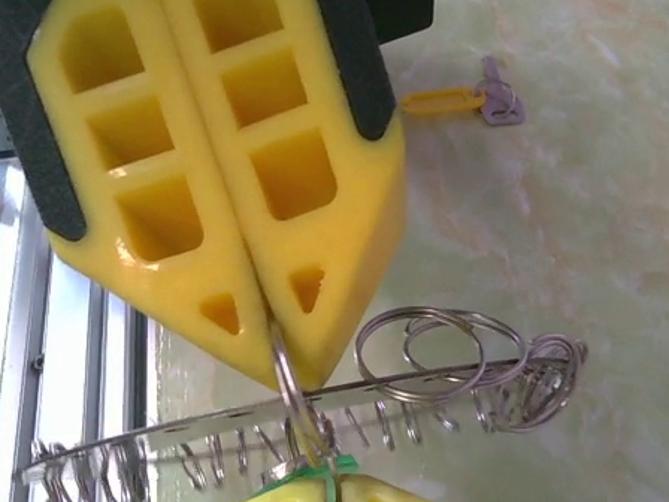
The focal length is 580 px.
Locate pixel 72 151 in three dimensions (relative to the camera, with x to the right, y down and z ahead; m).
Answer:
(-0.036, -0.014, 0.079)

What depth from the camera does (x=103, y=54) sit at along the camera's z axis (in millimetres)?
84

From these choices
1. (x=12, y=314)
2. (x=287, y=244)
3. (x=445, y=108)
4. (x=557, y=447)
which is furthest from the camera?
(x=445, y=108)

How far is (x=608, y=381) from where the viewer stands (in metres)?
0.26

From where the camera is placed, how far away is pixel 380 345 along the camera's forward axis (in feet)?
0.88

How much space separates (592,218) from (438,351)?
10.9cm

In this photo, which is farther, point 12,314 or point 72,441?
point 12,314

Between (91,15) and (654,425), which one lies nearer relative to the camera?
(91,15)

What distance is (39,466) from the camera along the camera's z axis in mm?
243

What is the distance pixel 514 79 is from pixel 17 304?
29.8 centimetres

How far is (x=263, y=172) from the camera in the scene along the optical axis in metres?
0.08

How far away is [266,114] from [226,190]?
1.4 cm

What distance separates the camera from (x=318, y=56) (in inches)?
3.11

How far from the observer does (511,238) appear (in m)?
0.29

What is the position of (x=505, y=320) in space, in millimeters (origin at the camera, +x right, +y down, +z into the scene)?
(80, 33, 273)

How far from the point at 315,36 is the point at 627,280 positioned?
0.25 meters

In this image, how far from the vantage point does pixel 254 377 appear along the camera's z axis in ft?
0.27

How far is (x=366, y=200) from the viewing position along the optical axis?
80 mm

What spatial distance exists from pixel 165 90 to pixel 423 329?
21.0 cm

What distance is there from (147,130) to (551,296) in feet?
0.78

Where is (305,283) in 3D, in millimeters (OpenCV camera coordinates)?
(-4, 5, 81)

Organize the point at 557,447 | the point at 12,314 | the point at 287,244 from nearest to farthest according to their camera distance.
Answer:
the point at 287,244, the point at 557,447, the point at 12,314
